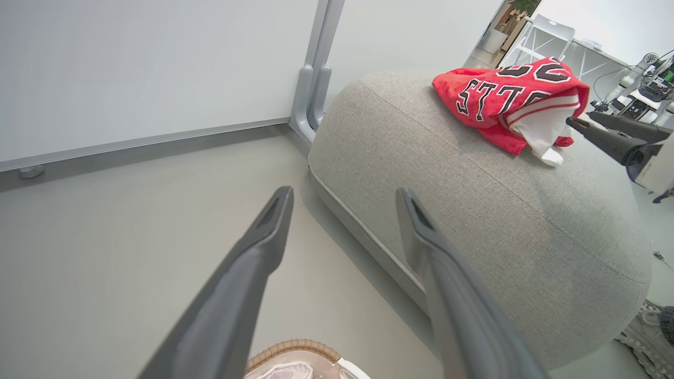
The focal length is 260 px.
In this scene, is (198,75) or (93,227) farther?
(198,75)

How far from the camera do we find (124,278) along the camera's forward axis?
406 millimetres

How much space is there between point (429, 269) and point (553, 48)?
4.10 m

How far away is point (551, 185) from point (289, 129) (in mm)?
701

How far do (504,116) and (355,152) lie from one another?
0.23m

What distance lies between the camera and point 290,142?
0.80 metres

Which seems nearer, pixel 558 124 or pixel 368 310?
pixel 558 124

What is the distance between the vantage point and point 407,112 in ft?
1.37

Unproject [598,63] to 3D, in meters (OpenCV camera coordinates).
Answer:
(3.103, -1.385, 2.891)

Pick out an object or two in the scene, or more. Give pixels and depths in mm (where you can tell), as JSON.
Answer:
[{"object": "post", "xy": [320, 81], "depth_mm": 755}, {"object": "seat", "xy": [474, 211], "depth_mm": 352}, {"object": "shoe", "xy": [647, 326]}]

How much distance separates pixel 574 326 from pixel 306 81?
2.378ft

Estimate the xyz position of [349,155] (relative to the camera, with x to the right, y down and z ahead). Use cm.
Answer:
(2.2, -4.7, 47.4)

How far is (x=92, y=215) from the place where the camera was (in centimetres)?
45.7

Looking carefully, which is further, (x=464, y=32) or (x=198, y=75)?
(x=464, y=32)

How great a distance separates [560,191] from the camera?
1.107 feet

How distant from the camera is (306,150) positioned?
0.80m

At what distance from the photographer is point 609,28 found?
273.8cm

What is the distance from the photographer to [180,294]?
0.42 metres
